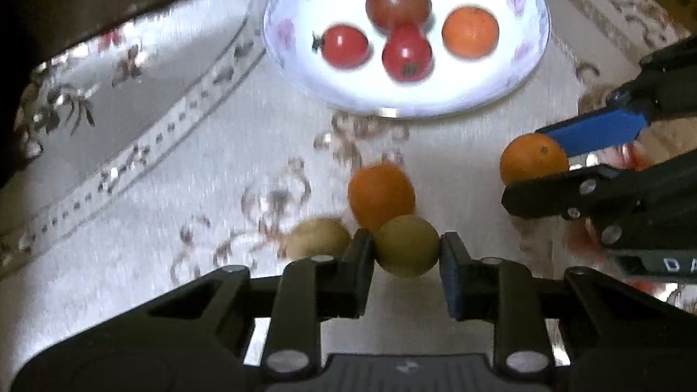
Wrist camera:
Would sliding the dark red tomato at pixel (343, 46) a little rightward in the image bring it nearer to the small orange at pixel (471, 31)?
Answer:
yes
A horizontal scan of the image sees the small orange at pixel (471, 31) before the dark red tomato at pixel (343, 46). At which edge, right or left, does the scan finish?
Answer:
left
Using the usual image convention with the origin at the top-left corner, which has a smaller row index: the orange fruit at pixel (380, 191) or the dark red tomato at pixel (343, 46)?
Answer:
the dark red tomato
